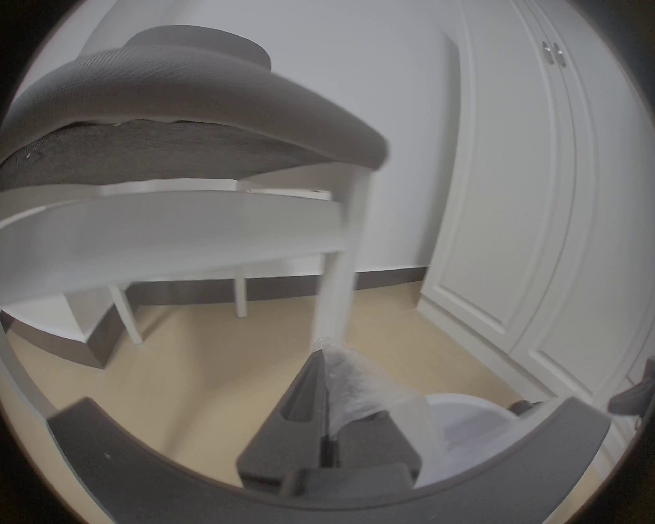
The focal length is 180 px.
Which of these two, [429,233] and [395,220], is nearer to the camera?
[395,220]

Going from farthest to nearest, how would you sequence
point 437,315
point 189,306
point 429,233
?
point 429,233, point 437,315, point 189,306

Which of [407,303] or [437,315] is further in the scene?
[407,303]

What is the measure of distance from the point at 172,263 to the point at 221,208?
1.40 inches

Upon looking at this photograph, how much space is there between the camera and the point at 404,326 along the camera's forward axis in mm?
592

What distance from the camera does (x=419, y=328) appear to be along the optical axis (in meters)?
0.59

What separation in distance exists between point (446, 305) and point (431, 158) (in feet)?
2.17

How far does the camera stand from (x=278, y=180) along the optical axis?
20.6cm

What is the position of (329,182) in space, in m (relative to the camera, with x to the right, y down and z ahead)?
(0.001, -0.068, 0.141)

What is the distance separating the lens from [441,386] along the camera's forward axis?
0.36m

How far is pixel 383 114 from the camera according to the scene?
52.5 cm

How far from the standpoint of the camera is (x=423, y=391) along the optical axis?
347mm

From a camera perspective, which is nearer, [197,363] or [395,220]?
[197,363]

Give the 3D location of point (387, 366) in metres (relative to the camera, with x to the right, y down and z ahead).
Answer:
(0.161, 0.281, 0.422)

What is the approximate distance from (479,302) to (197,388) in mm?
794

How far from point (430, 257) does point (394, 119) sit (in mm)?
752

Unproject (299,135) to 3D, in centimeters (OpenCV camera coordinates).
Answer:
(-1.3, -5.7, 6.8)

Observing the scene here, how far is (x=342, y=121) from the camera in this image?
7.4 centimetres

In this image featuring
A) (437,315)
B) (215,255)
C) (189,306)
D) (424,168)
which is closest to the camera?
(215,255)

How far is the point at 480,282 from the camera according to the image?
44.6 cm

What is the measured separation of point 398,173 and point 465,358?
735 mm

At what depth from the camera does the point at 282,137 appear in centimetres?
6.7

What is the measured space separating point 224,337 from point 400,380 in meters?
0.48
